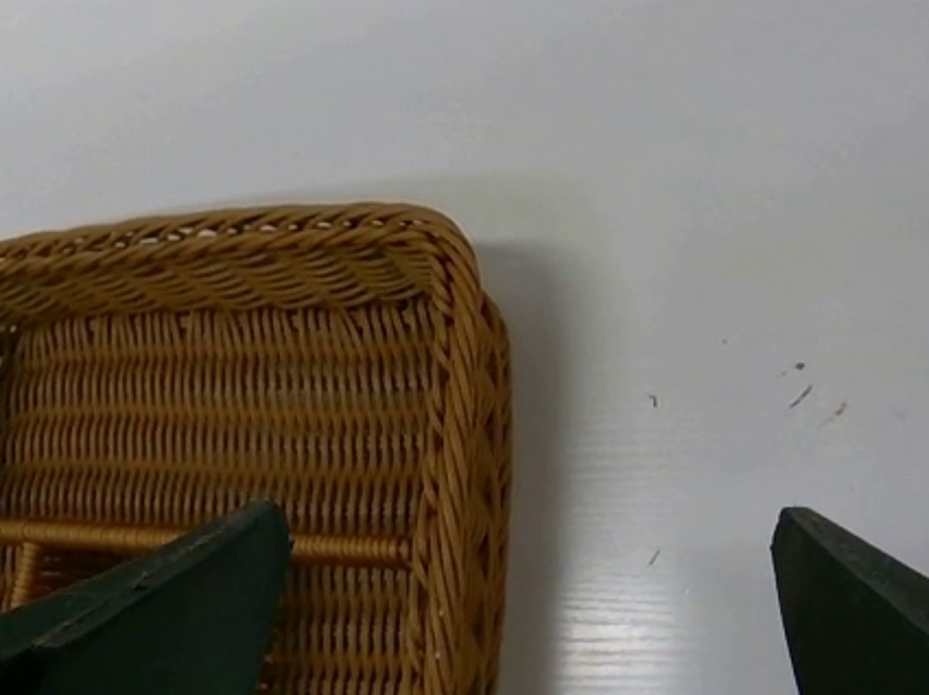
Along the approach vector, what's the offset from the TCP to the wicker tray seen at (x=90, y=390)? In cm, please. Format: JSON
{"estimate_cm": 18.9}
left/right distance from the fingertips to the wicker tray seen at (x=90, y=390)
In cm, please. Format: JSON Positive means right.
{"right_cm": -21.9}
